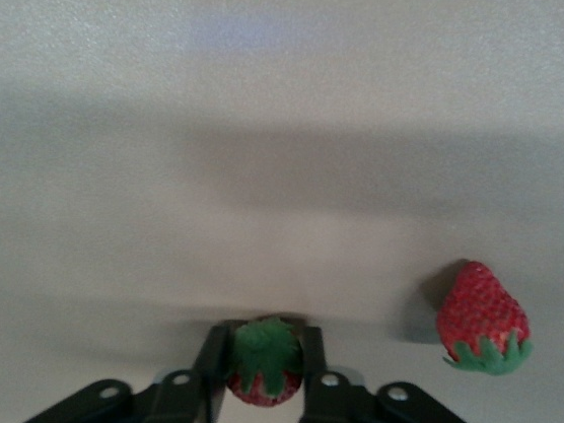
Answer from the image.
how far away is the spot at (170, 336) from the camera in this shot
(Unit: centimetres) approx. 16.4 centimetres
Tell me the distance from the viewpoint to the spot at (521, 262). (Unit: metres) approx. 0.152 metres
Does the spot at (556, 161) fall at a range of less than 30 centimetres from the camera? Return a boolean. true
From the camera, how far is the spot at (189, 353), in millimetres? approx. 167 millimetres
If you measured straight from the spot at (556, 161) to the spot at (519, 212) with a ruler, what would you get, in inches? approx. 0.9 inches
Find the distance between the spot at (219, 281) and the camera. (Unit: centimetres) approx. 15.6 centimetres
